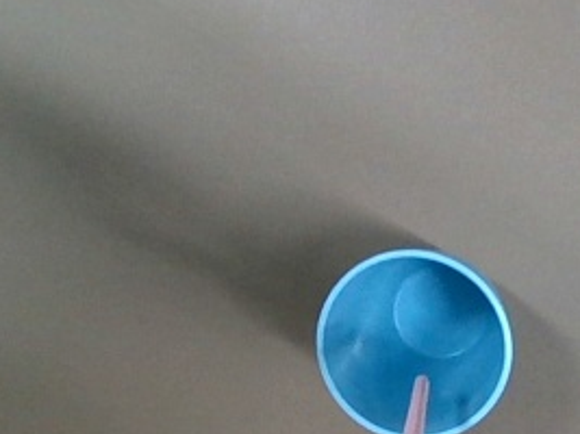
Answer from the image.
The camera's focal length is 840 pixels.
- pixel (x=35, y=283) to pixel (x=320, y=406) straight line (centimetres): 17.2
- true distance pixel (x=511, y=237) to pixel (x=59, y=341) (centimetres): 25.5
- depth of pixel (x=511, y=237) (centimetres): 41.6
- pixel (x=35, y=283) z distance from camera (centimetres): 49.1
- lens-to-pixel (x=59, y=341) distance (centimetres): 48.9
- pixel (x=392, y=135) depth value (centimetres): 43.2
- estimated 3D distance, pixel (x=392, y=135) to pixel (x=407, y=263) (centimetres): 7.6
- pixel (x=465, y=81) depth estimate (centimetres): 42.0
